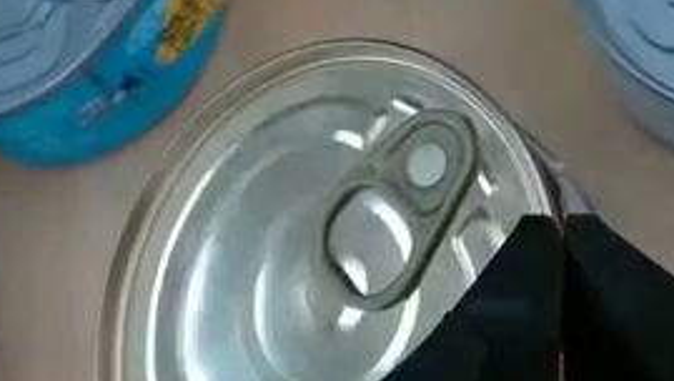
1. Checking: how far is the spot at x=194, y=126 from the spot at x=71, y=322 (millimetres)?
79 mm.
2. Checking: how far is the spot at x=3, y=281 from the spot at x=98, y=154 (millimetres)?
38 mm.
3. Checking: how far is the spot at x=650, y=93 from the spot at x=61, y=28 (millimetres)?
134 mm.
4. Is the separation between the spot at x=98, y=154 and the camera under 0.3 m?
Yes.
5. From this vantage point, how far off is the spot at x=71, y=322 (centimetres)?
20.8 cm.
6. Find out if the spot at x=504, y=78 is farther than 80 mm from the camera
Yes.
